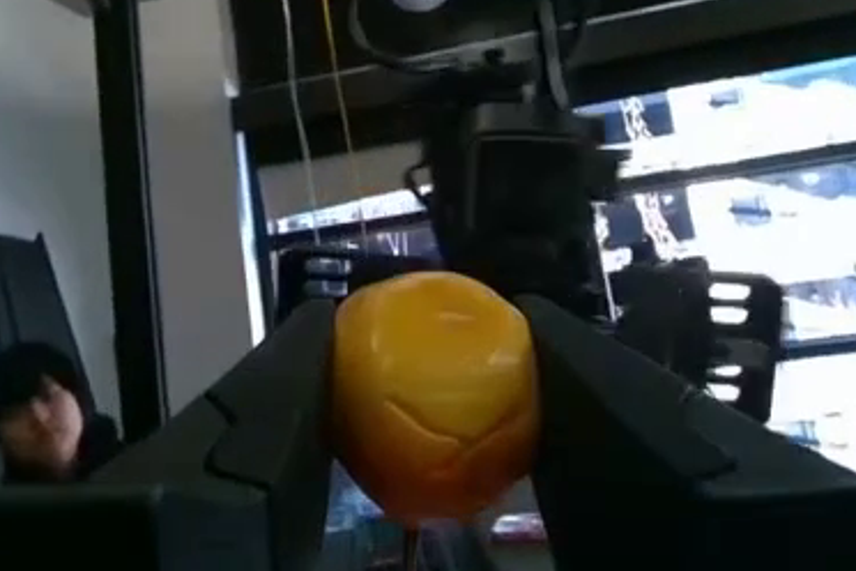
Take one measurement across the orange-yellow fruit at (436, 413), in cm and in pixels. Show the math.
Physical size ≈ 3.0 cm
Edges: (436, 272), (436, 519)
Size in the image = 519 - 272 = 247 px
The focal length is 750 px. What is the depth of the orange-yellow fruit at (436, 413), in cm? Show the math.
Distance = focal length · physical size / size in the image = 750 · 3.0 / 247 = 9.1 cm
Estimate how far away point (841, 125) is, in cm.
320.2
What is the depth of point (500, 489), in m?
0.090
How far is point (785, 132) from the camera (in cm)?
326.1
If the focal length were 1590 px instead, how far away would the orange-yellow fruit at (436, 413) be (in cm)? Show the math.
Distance = focal length · physical size / size in the image = 1590 · 3.0 / 247 = 19.3 cm
